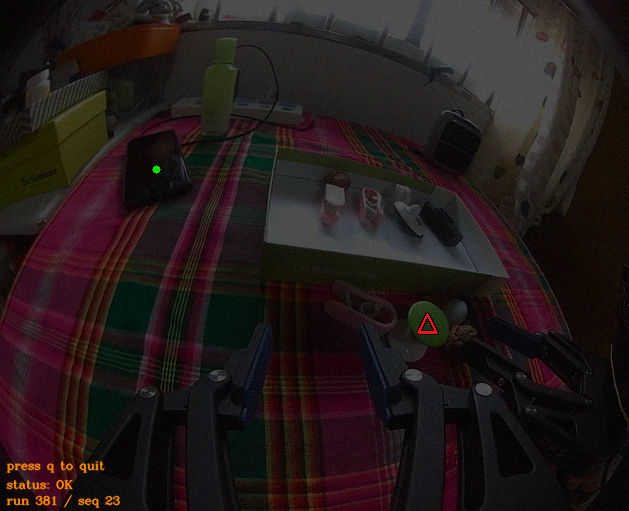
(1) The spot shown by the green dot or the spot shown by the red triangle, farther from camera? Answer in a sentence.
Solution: The spot shown by the green dot lies farther out.
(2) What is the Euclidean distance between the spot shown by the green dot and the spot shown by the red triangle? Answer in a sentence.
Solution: I'd say 287 mm.
